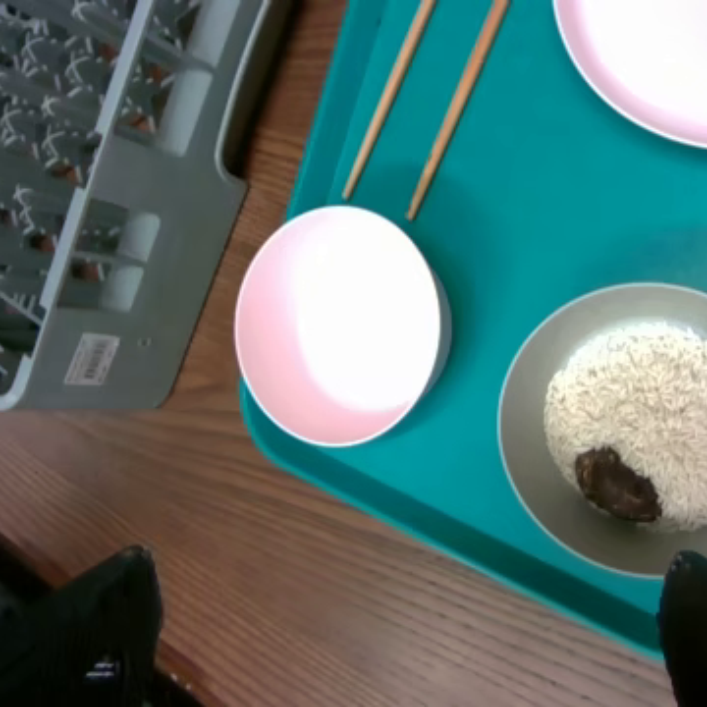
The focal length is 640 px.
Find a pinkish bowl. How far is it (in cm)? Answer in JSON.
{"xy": [344, 317], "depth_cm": 35.7}
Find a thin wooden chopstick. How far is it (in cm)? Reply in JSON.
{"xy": [488, 32], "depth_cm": 32.8}
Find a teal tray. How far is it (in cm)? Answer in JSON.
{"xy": [576, 207], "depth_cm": 31.3}
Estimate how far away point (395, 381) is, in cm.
34.5
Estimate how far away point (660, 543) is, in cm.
27.5
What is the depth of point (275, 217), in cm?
39.4
